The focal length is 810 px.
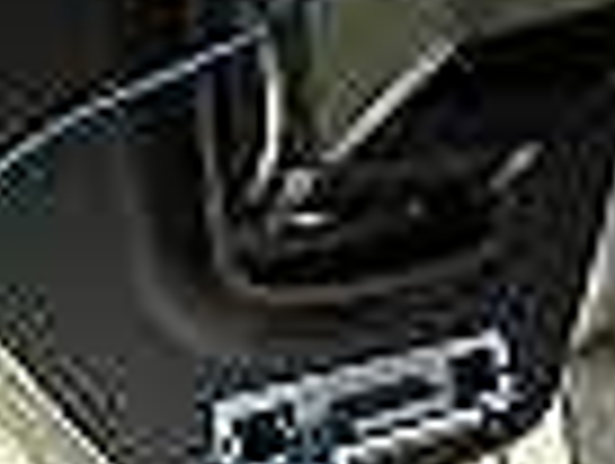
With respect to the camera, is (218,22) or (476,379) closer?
(218,22)

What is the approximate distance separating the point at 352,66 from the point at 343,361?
20.1cm

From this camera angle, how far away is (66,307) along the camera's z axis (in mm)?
405

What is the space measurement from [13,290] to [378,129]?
19.5cm

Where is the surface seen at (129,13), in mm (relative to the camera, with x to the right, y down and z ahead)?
(-95, -116, 431)

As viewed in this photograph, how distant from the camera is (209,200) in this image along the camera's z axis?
417 millimetres

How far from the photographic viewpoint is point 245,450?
455mm

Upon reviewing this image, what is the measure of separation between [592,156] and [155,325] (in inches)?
14.34

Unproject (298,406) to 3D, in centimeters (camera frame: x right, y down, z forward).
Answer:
(-0.6, 10.2, 47.1)

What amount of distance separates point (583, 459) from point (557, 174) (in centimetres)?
60.5

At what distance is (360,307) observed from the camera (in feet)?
1.648

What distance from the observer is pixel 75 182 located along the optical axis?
1.350ft

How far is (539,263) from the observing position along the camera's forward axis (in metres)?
0.589

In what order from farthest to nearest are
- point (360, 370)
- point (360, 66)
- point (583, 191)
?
point (583, 191) > point (360, 370) > point (360, 66)

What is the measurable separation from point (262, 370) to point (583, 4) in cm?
26.4

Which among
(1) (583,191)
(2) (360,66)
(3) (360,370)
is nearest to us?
(2) (360,66)

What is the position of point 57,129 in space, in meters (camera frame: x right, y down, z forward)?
(-0.121, -0.050, 0.387)

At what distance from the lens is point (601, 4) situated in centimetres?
28.1

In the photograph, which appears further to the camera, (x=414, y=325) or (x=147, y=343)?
(x=414, y=325)

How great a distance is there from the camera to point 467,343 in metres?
0.548

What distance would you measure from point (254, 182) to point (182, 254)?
60mm

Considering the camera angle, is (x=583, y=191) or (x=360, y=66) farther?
(x=583, y=191)

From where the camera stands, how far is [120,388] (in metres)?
0.415
